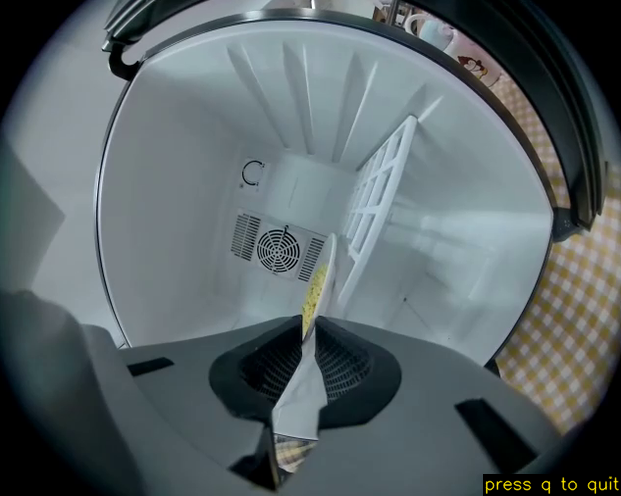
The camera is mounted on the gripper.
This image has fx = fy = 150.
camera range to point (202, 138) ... 14.3 cm
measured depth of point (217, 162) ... 19.4 cm
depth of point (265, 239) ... 26.3 cm
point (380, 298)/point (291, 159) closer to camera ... point (291, 159)
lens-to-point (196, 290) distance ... 24.6 cm
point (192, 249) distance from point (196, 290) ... 9.2 cm
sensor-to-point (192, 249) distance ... 21.4 cm
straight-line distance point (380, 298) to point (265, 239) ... 25.3 cm
